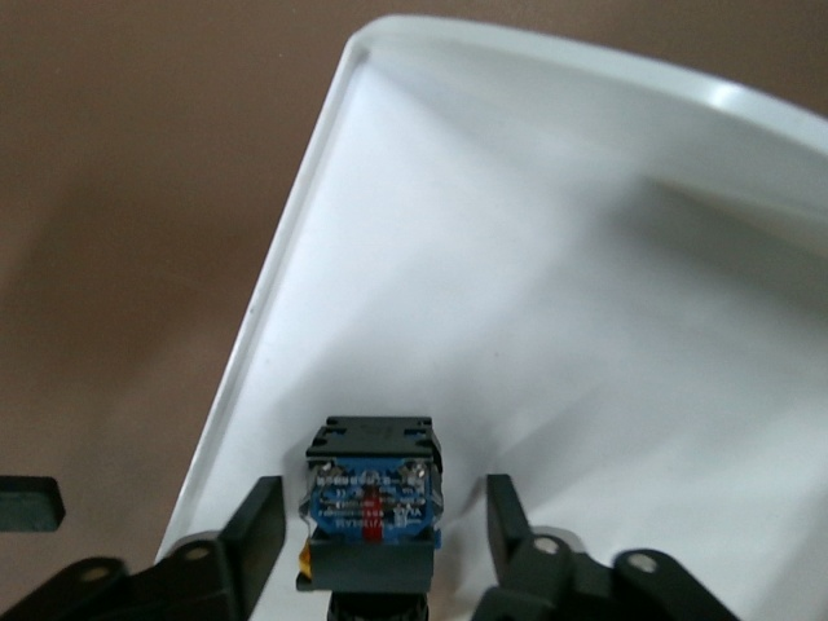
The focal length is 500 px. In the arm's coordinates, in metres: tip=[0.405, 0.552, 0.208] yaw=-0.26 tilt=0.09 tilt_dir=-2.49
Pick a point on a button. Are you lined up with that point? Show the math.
Button: pixel (373, 498)
Going straight down, the gripper lands at: (384, 494)
Gap right in the picture ≈ 0.001 m
Gap up in the picture ≈ 0.020 m
Picture right, in the arm's axes = (cos(yaw), sin(yaw)) = (cos(-0.26), sin(-0.26)) = (0.966, -0.257)
Picture up, in the arm's axes = (-sin(yaw), cos(yaw)) = (0.257, 0.966)
Move = gap right × picture right + gap up × picture up = 0.001 × (0.966, -0.257) + 0.020 × (0.257, 0.966) = (0.006, 0.019) m
Target = tip + move = (0.405, 0.552) + (0.006, 0.019) = (0.411, 0.571) m
Length of the move = √(0.006² + 0.019²) = 0.01992 m
Lined up (within 0.02 m)? 0.01992 < 0.02, so yes
